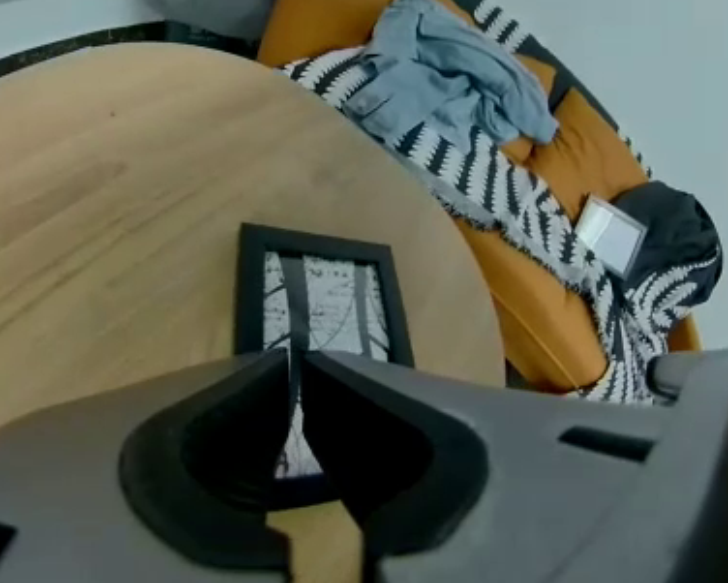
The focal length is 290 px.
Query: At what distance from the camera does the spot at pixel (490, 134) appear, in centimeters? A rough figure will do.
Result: Looks like 64 centimeters.
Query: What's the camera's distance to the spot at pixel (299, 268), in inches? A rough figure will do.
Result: About 7 inches from the camera.
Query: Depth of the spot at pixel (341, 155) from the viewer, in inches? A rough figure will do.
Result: That's 10 inches.
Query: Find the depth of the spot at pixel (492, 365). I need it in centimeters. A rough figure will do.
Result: It's roughly 27 centimeters from the lens.
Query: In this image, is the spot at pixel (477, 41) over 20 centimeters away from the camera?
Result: yes
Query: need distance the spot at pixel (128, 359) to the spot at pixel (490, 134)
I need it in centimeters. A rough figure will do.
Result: Around 78 centimeters, point to point.
